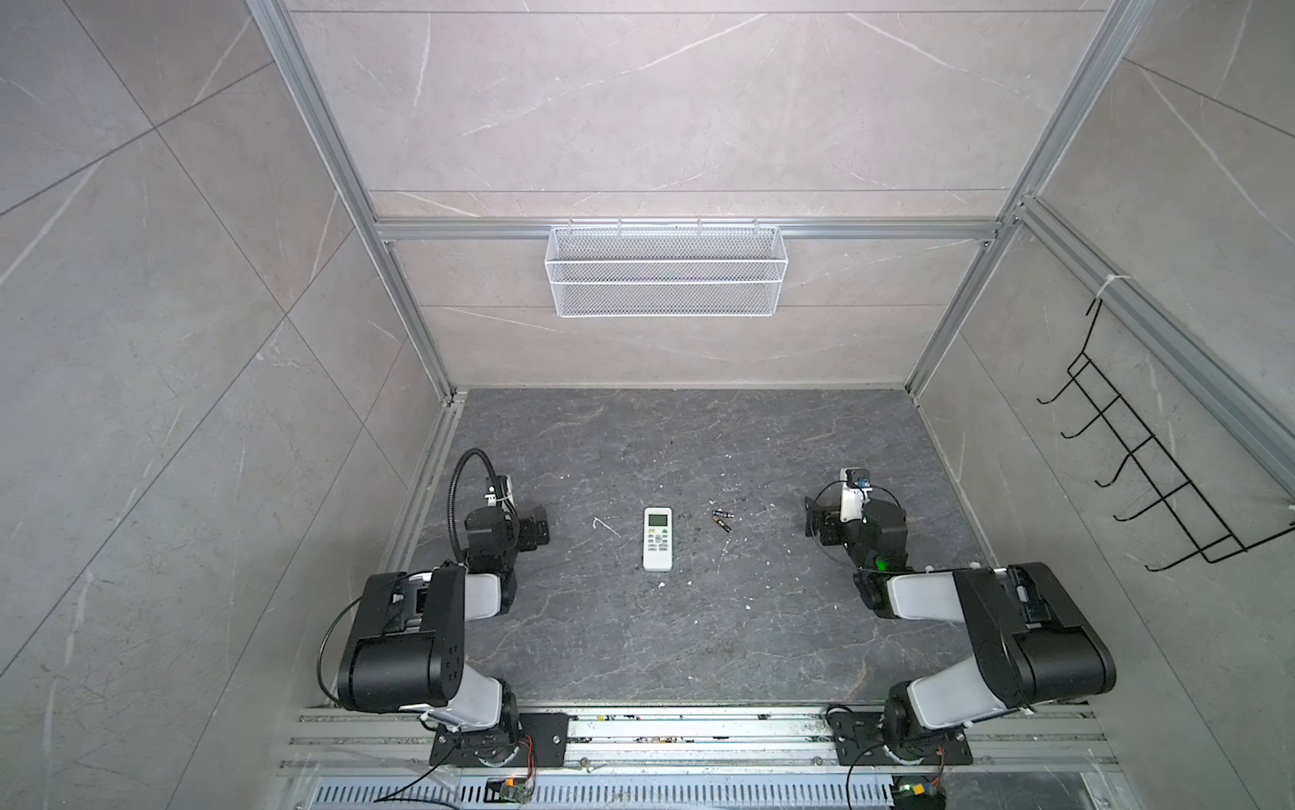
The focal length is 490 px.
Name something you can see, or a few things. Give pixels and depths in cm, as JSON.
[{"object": "white wire mesh basket", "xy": [608, 279], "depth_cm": 89.6}]
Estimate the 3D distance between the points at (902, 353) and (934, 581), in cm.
75.3
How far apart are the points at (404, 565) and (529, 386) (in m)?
0.511
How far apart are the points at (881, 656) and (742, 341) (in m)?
0.704
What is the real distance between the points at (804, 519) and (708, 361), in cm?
44.1
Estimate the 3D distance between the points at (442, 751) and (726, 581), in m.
0.526
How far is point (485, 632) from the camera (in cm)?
85.8
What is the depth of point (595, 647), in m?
0.840
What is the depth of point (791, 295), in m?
1.049
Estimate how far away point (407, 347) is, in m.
1.094
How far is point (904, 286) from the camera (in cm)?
105.4
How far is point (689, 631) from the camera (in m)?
0.859
